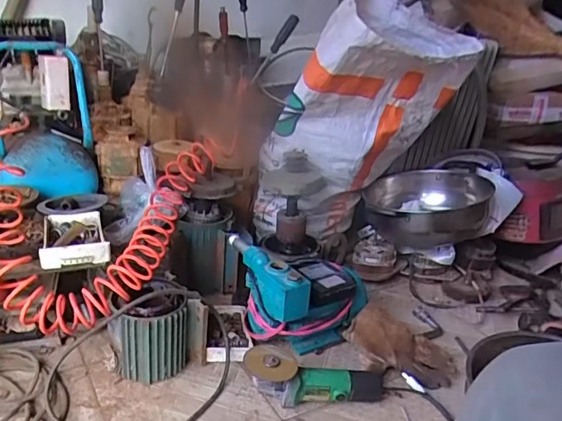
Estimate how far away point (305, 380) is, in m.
0.901
